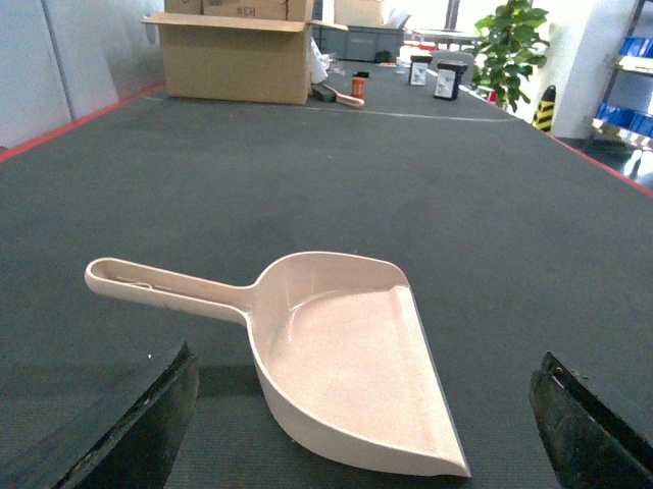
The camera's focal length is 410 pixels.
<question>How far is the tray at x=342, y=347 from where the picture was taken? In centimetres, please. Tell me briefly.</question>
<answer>The tray at x=342, y=347 has a depth from the camera of 38.0 centimetres.</answer>
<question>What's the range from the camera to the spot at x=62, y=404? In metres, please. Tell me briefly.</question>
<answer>The camera sees the spot at x=62, y=404 at a depth of 0.310 metres.</answer>
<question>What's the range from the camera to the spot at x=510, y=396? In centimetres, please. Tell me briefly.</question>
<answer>The z-distance from the camera to the spot at x=510, y=396 is 34.3 centimetres.</answer>
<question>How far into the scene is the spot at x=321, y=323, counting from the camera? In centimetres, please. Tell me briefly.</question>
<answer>From the viewpoint of this photo, the spot at x=321, y=323 is 40.6 centimetres away.</answer>
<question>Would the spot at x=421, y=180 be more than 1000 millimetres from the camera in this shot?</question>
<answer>Nope.</answer>
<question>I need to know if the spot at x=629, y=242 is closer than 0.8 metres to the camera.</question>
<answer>Yep.</answer>
